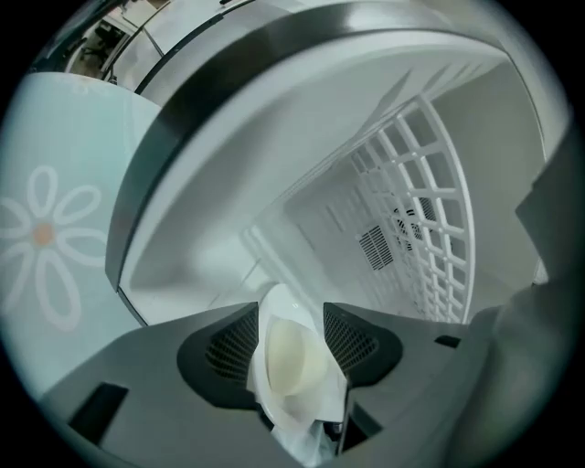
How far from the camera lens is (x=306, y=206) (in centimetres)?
23.1

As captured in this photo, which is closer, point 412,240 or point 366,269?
point 412,240

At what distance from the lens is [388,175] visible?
127 millimetres

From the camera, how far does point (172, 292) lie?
7.7 cm

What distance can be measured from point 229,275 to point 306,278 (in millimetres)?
162

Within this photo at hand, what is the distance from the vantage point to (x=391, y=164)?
10.8 cm

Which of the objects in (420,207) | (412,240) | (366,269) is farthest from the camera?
(366,269)

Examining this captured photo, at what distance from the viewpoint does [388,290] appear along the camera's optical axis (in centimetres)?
25.7

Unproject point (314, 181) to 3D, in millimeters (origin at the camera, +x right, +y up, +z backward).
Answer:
(36, 86, -216)

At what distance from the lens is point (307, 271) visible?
0.854 feet

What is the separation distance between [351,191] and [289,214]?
11.3 cm

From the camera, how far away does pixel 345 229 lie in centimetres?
23.6

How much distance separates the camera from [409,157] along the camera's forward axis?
3.20 inches

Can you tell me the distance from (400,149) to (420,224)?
0.529 ft

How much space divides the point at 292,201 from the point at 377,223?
0.158 metres

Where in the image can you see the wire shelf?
(423, 211)

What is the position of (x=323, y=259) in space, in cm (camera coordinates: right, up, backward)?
(5.6, -4.8, -25.3)

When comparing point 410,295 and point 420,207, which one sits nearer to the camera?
point 420,207

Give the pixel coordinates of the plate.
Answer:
(292, 360)
